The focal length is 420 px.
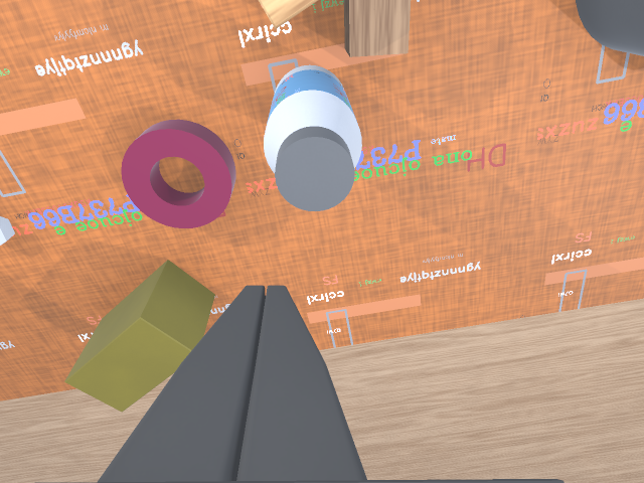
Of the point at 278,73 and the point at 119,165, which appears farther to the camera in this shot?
the point at 119,165

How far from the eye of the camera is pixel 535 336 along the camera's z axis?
51.21 inches

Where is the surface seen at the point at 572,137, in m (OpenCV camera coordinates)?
(0.159, -0.066, 0.265)

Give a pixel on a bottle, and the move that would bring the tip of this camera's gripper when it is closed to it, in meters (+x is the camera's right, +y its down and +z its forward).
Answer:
[312,139], offset (0.009, -0.048, 0.055)

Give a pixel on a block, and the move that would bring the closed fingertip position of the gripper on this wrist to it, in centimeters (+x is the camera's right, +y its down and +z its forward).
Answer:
(376, 27), offset (3.9, -11.5, 10.7)

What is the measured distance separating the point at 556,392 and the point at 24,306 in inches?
63.52

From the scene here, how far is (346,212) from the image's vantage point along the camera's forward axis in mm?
287

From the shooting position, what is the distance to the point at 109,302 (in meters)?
0.320

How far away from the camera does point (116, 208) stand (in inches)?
10.97

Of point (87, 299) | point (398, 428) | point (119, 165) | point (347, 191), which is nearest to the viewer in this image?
point (347, 191)

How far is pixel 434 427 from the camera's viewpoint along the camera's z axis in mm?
1527

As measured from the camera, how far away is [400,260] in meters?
0.310

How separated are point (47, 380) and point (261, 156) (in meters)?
0.284

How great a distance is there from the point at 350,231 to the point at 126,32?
179 millimetres

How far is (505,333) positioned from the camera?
1.289 metres

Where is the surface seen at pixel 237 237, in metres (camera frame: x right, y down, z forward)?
(-0.059, -0.002, 0.295)

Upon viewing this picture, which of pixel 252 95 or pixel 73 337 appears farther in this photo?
pixel 73 337

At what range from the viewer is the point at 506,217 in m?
0.295

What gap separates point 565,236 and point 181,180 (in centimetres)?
27.4
